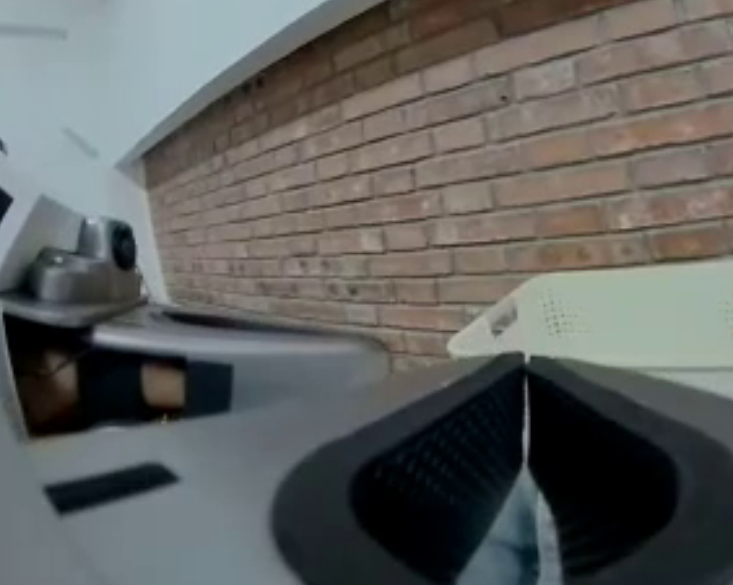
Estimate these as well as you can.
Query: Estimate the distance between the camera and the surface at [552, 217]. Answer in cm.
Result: Approx. 56.8 centimeters
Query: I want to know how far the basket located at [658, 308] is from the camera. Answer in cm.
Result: Approx. 44.4 centimeters
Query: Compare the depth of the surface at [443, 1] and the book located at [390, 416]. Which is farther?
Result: Not in the image
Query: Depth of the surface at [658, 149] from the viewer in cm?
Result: Approx. 41.1 centimeters
